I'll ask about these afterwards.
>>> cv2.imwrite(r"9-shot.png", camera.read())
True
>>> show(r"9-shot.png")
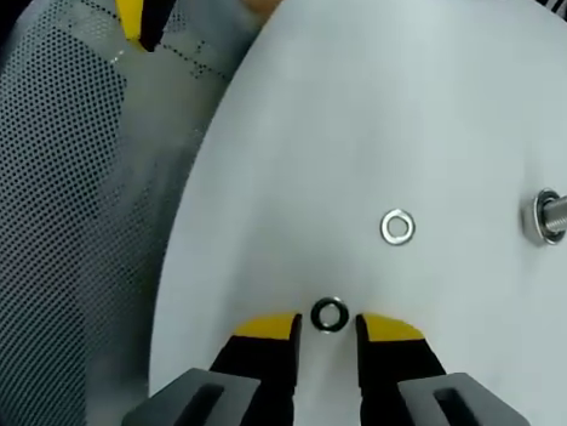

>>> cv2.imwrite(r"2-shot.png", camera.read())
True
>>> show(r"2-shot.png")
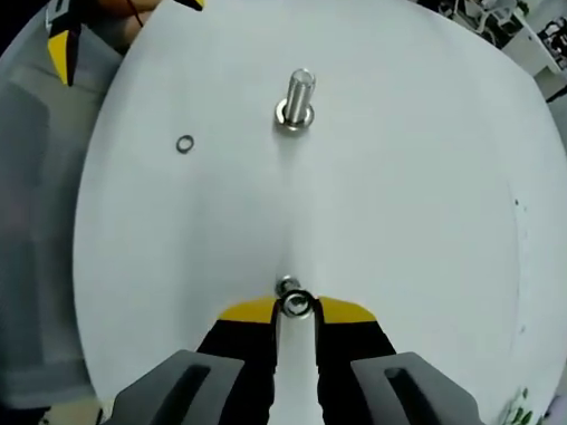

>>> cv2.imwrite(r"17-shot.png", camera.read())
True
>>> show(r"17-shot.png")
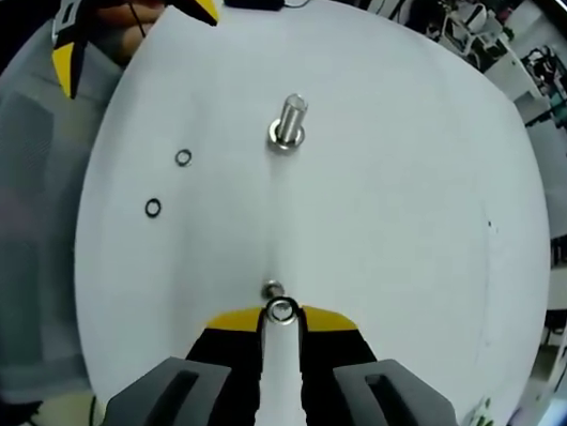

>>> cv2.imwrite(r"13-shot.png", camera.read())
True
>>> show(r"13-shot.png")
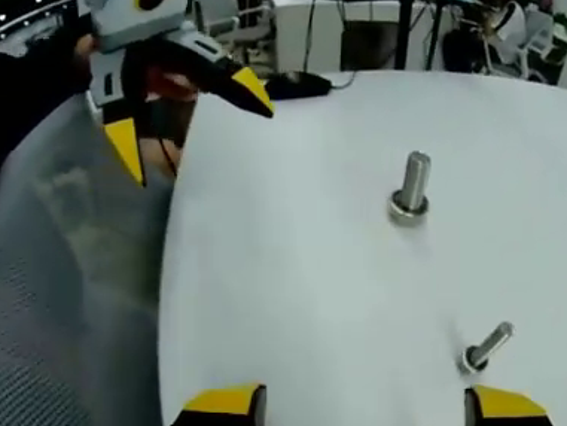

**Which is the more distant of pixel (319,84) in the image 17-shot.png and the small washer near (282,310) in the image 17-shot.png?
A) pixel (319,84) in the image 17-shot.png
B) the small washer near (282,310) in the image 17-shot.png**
A)

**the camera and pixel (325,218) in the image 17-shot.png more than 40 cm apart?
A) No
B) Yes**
A)

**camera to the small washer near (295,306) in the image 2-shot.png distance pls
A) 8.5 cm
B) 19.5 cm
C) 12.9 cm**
C)

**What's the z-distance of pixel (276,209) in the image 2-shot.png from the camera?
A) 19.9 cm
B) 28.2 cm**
A)

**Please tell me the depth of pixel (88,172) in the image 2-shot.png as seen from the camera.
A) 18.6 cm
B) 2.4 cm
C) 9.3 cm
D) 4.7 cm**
A)

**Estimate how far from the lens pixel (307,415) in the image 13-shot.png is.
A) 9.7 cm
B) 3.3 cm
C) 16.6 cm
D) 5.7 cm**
C)

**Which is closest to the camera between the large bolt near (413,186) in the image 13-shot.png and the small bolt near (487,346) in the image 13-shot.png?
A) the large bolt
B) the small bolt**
B)

